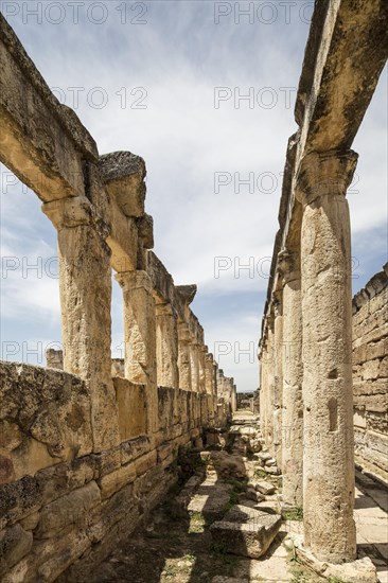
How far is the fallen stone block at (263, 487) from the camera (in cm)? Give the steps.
Edge pixels: (254, 483), (274, 493)
Actual span ≈ 37.4 cm
Span in the image = √((274 - 254)² + (493 - 483)²) = 22 px
Focal length ≈ 410 px
Depth = focal length · actual span / span in the image = 410 · 37.4 / 22 = 697.0 cm
